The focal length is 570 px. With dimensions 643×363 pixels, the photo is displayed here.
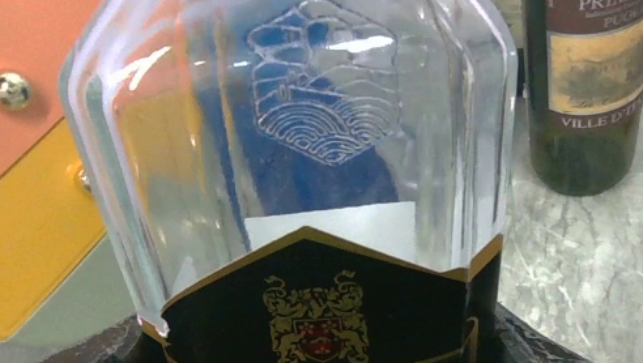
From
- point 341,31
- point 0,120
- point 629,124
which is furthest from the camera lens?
point 629,124

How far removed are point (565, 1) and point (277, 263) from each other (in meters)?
0.27

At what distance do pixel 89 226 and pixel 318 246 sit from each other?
332 mm

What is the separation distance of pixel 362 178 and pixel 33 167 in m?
0.32

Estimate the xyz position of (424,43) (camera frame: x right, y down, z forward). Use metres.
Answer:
(0.015, -0.020, 0.084)

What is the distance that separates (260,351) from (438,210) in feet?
0.13

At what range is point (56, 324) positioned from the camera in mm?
385

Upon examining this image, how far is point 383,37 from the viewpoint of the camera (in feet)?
0.27

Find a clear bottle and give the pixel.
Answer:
(306, 178)

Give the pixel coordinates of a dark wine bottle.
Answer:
(591, 62)

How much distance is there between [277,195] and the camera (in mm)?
90

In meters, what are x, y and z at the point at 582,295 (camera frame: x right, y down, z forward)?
(0.172, 0.075, 0.355)

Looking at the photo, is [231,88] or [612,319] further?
[612,319]

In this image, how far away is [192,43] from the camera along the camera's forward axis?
0.278 feet

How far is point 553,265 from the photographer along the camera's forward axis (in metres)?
0.38

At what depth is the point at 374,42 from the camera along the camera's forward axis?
83 millimetres

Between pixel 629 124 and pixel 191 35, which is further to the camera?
pixel 629 124

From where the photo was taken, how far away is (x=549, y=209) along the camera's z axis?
16.03 inches

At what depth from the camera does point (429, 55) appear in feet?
0.28
